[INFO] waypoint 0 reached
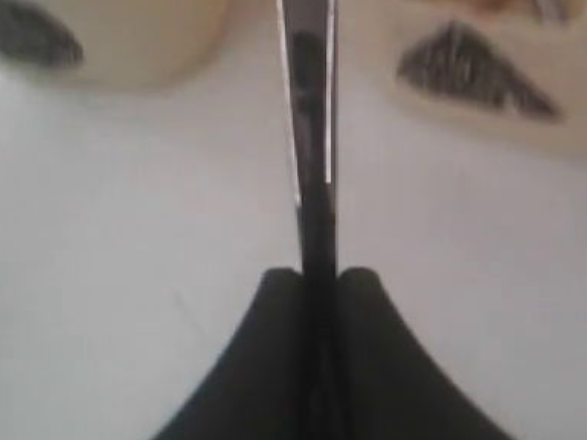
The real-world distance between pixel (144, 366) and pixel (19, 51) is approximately 19.3 cm.
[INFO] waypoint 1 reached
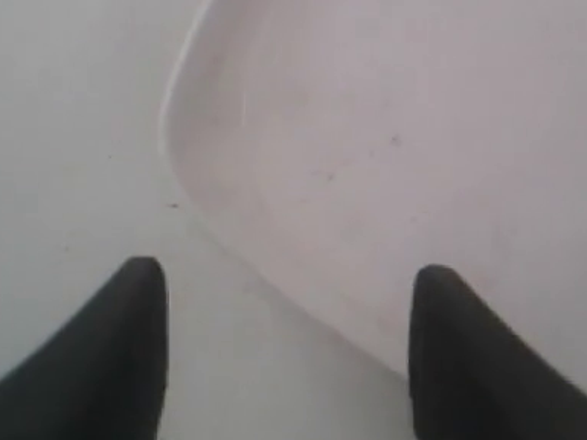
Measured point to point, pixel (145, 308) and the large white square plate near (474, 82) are 15.8 cm apart.
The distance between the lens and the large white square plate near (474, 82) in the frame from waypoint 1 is 23.2 cm.
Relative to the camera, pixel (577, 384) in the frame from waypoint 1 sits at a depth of 23.9 cm.
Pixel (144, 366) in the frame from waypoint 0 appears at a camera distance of 35.0 cm.
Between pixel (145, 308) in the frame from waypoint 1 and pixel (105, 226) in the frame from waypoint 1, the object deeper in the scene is pixel (105, 226) in the frame from waypoint 1.
